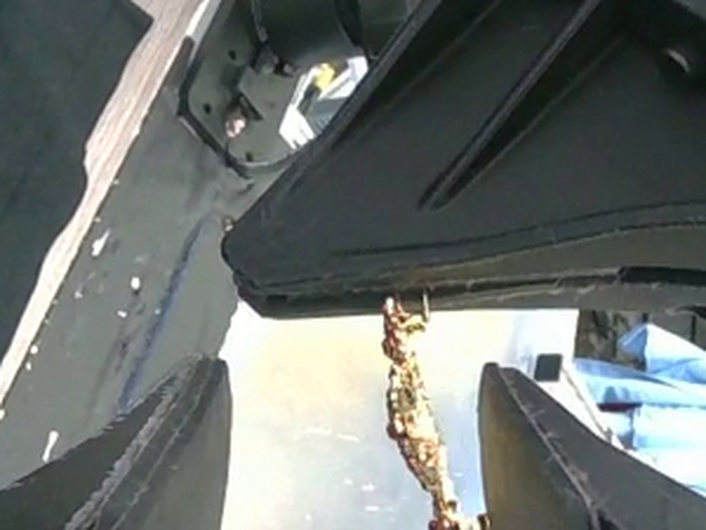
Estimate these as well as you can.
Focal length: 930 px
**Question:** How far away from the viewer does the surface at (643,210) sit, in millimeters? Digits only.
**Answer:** 135

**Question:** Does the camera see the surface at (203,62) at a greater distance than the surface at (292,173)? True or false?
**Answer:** true

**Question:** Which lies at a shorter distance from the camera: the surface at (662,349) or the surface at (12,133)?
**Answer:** surface at (12,133)

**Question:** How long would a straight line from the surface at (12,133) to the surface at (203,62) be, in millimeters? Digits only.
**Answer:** 131

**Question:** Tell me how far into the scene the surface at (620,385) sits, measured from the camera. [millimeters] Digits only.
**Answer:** 1440

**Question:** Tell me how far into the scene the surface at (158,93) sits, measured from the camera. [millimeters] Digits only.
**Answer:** 472

